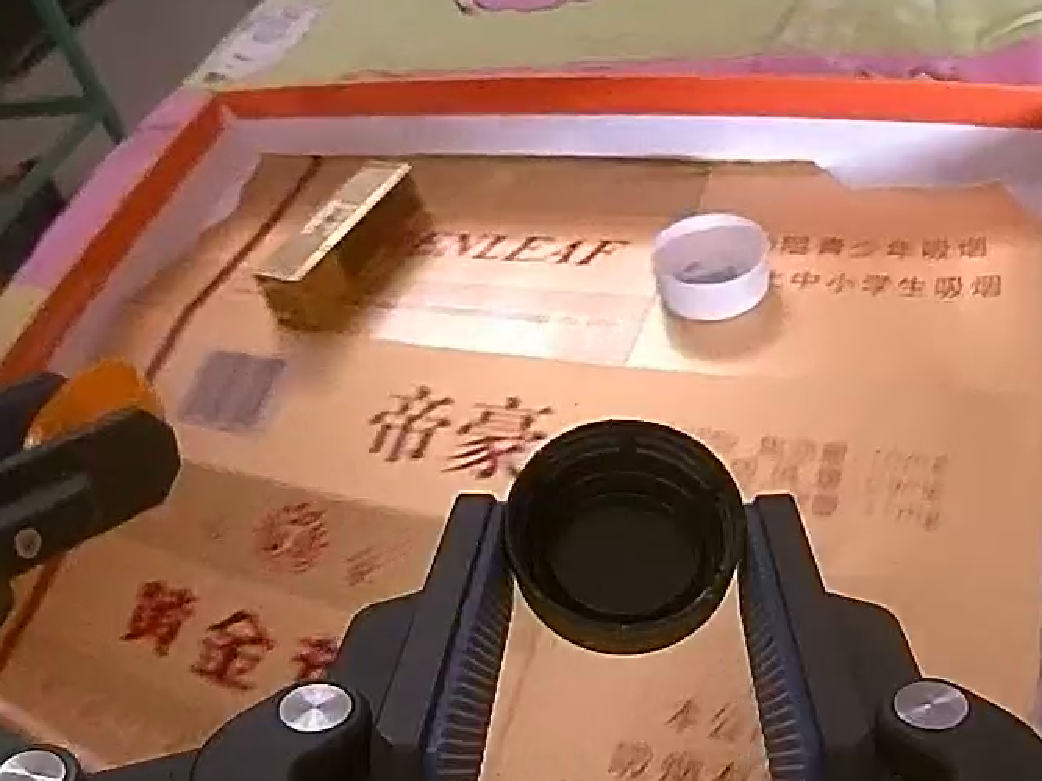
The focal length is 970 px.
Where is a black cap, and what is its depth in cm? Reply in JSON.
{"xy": [628, 552], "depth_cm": 12.0}
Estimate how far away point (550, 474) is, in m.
0.122
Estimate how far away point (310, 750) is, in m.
0.070
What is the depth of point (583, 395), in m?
0.234
